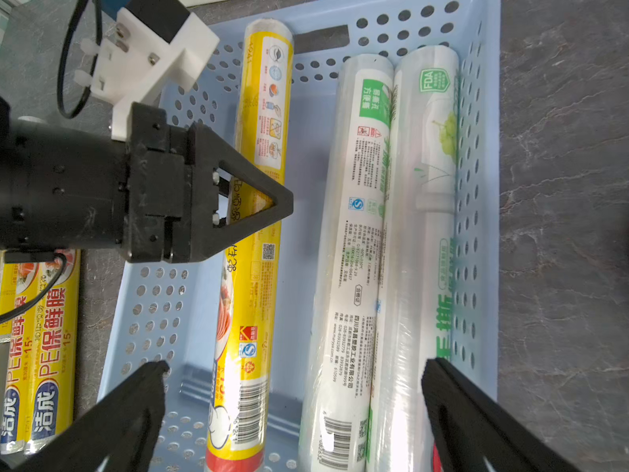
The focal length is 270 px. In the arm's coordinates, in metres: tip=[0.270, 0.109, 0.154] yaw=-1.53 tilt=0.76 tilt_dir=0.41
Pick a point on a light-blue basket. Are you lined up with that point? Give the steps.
Light-blue basket: at (166, 311)
Spot straight below the gripper: (339, 344)
Error right in the picture ≈ -0.164 m
Error up in the picture ≈ 0.017 m
Picture right, in the arm's axes = (cos(yaw), sin(yaw)) = (cos(-1.53), sin(-1.53)) = (0.041, -0.999)
Picture up, in the arm's axes = (-sin(yaw), cos(yaw)) = (0.999, 0.041)
Move = error right × picture right + error up × picture up = -0.164 × (0.041, -0.999) + 0.017 × (0.999, 0.041) = (0.010, 0.165) m
New position = tip + move = (0.270, 0.109) + (0.010, 0.165) = (0.280, 0.274) m
Distance to move = √(0.010² + 0.165²) = 0.165 m
Lined up (within 0.02 m)? 0.165 ≥ 0.02, so no
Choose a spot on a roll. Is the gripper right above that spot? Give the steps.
Roll: at (338, 380)
Spot straight below the gripper: (339, 344)
Error right in the picture ≈ -0.002 m
Error up in the picture ≈ -0.022 m
Picture right, in the arm's axes = (cos(yaw), sin(yaw)) = (cos(-1.53), sin(-1.53)) = (0.041, -0.999)
Picture up, in the arm's axes = (-sin(yaw), cos(yaw)) = (0.999, 0.041)
Move = error right × picture right + error up × picture up = -0.002 × (0.041, -0.999) + (-0.022) × (0.999, 0.041) = (-0.022, 0.001) m
New position = tip + move = (0.270, 0.109) + (-0.022, 0.001) = (0.248, 0.110) m
Distance to move = √((-0.022)² + 0.001²) = 0.022 m
Lined up (within 0.02 m)? 0.022 ≥ 0.02, so no
